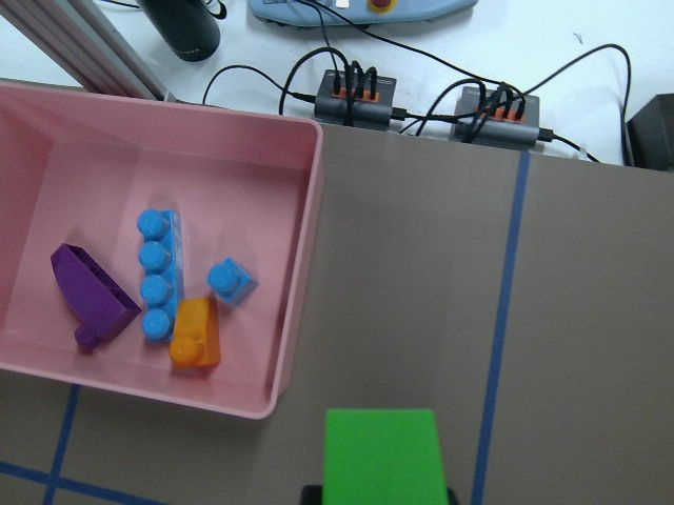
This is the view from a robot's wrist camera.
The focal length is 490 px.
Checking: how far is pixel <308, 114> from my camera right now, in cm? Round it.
63 cm
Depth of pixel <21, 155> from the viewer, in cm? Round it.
50 cm
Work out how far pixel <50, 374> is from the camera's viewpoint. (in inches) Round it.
15 in
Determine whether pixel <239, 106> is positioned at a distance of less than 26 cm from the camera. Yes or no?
no
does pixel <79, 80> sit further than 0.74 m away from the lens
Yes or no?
no
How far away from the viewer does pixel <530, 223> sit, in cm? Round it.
48 cm
